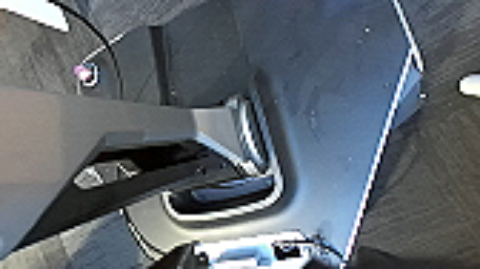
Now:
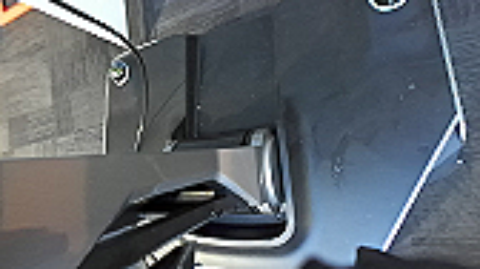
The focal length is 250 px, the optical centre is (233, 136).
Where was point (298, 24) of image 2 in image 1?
out of view
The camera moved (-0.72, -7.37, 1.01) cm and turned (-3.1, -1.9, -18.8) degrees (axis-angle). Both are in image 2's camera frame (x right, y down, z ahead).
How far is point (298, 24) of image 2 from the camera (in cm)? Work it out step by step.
In image 1: out of view, so can't triangulate
Estimated depth: about 43.7 cm
